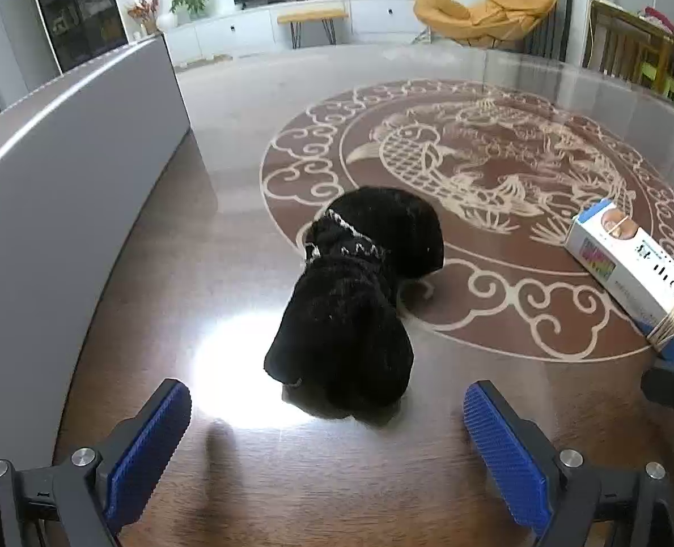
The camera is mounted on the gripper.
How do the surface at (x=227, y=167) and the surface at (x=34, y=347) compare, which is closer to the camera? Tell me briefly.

the surface at (x=34, y=347)

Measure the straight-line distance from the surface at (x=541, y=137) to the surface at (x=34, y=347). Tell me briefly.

roughly 381 mm

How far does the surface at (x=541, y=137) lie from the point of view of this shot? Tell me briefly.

Somewhere near 253 mm.

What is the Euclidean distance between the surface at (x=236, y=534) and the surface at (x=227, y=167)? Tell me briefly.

230 mm

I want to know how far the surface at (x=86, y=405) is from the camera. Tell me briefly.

Estimated at 128 mm.

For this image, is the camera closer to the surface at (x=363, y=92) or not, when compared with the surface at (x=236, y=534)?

no

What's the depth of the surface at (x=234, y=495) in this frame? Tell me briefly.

Roughly 105 mm from the viewpoint.

